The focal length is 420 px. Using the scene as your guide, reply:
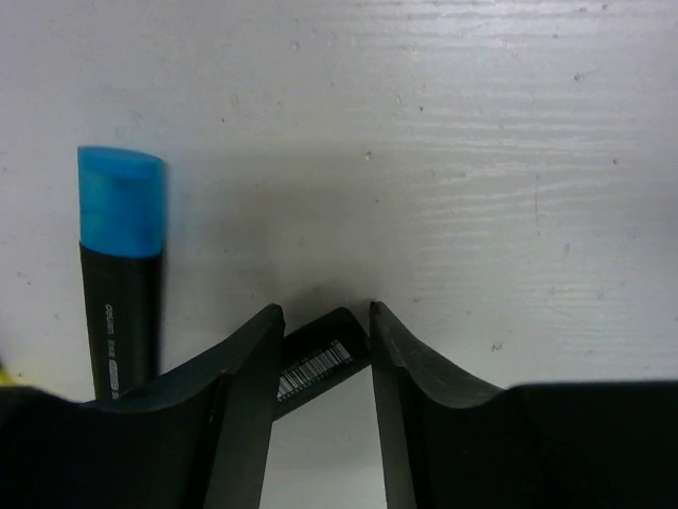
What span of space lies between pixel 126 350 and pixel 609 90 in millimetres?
177

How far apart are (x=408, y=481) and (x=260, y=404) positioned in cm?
4.7

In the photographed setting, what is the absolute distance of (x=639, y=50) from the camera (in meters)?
0.115

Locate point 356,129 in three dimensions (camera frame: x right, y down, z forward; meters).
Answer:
(0.005, -0.039, 0.129)

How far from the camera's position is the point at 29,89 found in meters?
0.134

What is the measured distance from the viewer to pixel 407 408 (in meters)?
0.069

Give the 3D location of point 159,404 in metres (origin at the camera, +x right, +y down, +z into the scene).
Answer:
(-0.028, 0.022, 0.063)

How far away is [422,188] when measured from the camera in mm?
133

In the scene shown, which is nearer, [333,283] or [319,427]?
[333,283]

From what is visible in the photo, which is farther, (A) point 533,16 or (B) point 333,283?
(B) point 333,283

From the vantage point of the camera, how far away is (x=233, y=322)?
0.156 metres

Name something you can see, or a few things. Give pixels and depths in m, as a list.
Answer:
- blue marker (120,256): 0.134 m

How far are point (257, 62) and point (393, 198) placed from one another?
0.193 feet

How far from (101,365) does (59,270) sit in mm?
39

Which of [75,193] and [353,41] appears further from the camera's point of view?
[75,193]

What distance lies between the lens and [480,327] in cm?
14.8

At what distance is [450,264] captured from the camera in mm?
141

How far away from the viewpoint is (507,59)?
11.9cm
